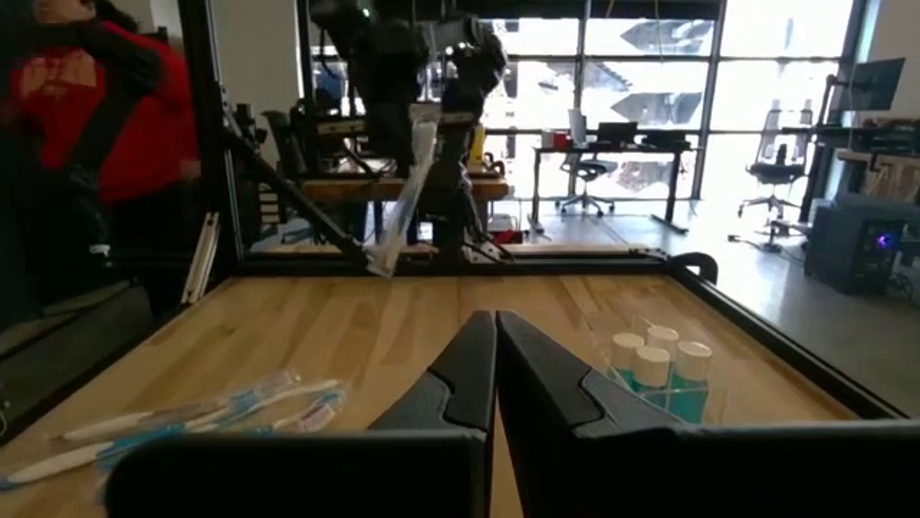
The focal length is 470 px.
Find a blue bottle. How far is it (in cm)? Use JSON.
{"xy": [695, 354], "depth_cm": 32.7}
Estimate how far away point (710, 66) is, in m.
4.13
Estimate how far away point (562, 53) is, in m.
4.30
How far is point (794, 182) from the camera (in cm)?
371.9
